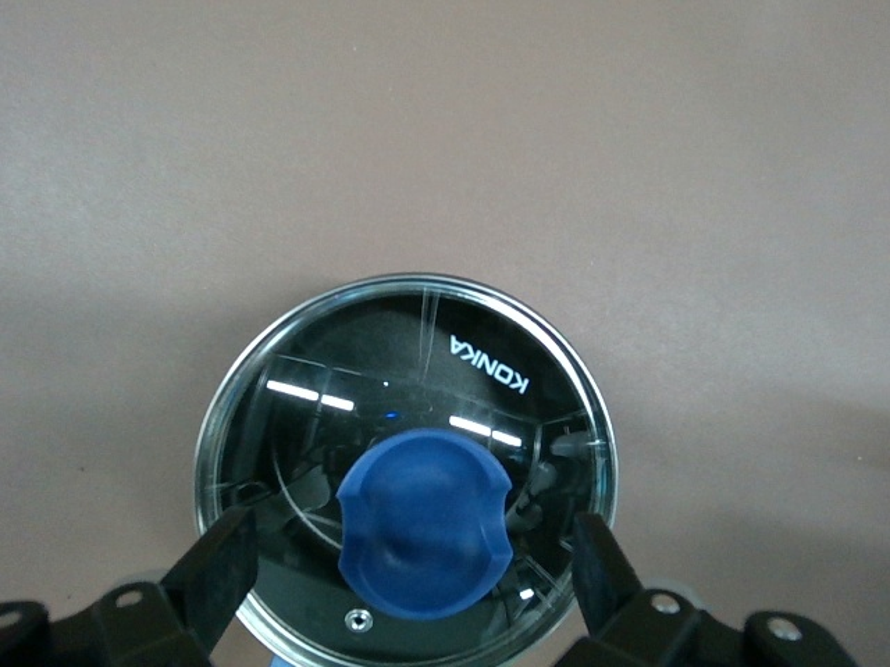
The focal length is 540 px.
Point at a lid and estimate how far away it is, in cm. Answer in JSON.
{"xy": [419, 521], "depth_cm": 17.4}
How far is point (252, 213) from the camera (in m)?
0.289
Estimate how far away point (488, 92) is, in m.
0.303
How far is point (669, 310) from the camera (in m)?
0.320
